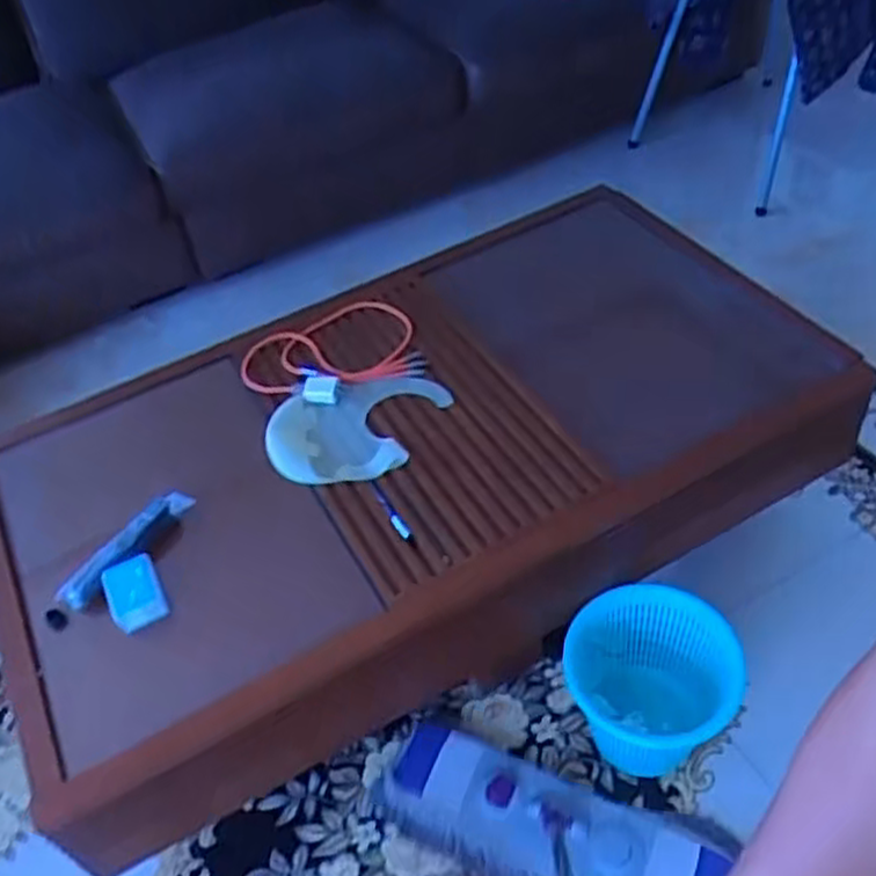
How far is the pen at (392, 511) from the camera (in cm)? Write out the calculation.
Edges: (370, 483), (413, 543)
Actual size across the view ≈ 10.6 cm
Size in pixels = √((413 - 370)² + (543 - 483)²) = 74 px
Focal length ≈ 860 px
Depth = focal length × actual size / size in pixels = 860 × 10.6 / 74 = 123.2 cm
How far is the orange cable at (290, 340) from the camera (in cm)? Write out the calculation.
Edges: (241, 360), (414, 334)
Actual size across the view ≈ 29.5 cm
Size in pixels = √((414 - 241)² + (360 - 334)²) = 175 px
Depth = focal length × actual size / size in pixels = 860 × 29.5 / 175 = 145.0 cm
